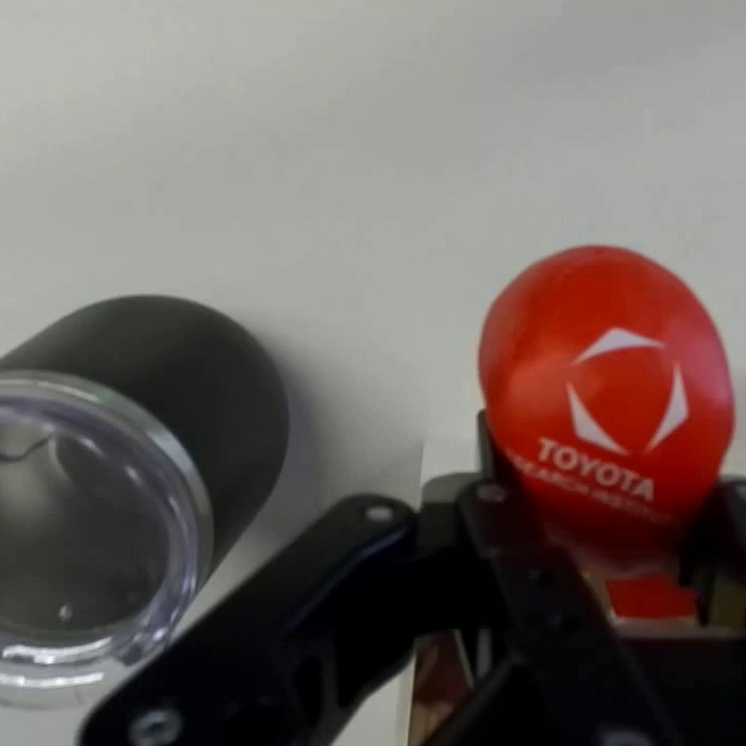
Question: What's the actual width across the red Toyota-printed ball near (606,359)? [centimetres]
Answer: 4.4 centimetres

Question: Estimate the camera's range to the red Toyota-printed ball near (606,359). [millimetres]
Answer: 128 millimetres

